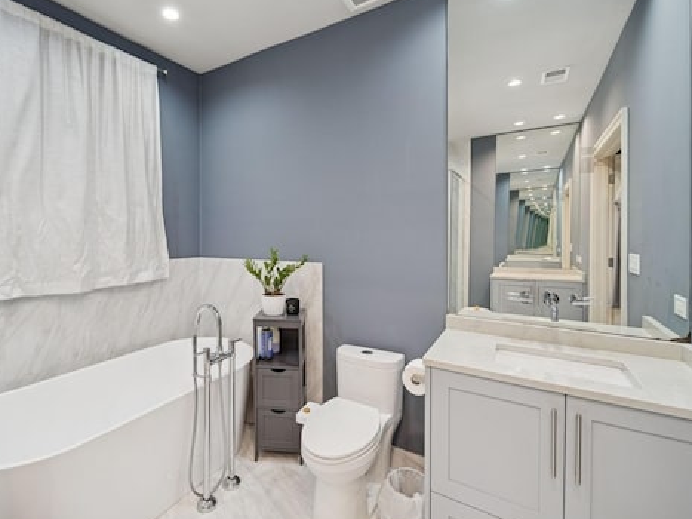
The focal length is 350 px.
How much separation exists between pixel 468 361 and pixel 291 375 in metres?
1.09

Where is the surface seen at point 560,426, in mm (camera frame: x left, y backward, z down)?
(-729, -1384, 576)

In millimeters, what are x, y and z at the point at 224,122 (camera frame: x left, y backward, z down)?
(1022, -2700, -1138)

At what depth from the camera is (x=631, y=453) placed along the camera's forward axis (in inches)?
51.2

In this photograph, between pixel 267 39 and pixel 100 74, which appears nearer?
pixel 100 74

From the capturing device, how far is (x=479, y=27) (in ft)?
6.38

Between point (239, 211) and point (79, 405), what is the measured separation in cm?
163

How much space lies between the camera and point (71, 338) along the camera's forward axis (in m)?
1.94

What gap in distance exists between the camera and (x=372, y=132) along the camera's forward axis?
7.21ft

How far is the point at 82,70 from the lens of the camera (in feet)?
6.15

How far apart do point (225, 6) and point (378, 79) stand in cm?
105

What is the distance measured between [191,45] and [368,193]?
1718 millimetres

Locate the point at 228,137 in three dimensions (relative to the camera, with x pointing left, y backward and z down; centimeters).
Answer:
(98, -269, -101)

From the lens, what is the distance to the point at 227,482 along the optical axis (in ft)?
6.41

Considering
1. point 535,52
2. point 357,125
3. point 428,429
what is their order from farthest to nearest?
point 357,125 > point 535,52 > point 428,429

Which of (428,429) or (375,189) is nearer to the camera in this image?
(428,429)

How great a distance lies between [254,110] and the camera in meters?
2.57

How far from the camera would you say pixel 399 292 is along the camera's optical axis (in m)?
2.20

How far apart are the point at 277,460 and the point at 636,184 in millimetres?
2388

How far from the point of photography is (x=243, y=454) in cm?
225

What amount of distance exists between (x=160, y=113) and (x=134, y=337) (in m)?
1.69

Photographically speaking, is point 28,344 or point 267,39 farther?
point 267,39

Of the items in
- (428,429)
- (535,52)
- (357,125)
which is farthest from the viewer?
(357,125)
